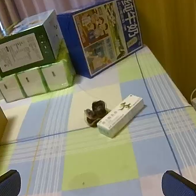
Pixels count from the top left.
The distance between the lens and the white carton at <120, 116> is 48.7 cm.
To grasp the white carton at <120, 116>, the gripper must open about 4.7 cm.
